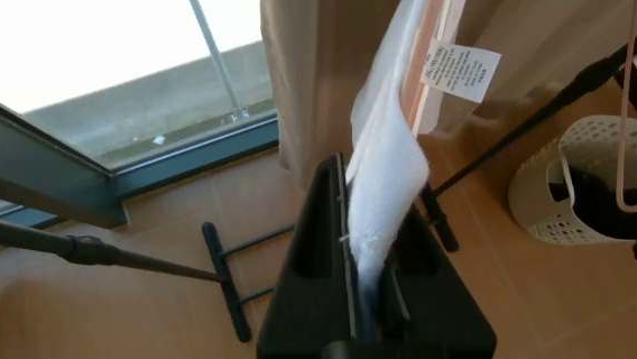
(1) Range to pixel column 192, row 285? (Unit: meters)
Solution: approximately 1.205 m
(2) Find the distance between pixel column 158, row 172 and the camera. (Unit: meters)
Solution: approximately 1.260 m
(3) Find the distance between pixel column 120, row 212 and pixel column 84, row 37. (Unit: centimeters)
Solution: approximately 66.9 cm
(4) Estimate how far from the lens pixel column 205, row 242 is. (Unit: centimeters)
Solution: approximately 124.3 cm
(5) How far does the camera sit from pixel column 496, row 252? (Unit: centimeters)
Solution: approximately 126.8 cm
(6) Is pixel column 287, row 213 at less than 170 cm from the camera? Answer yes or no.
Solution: yes
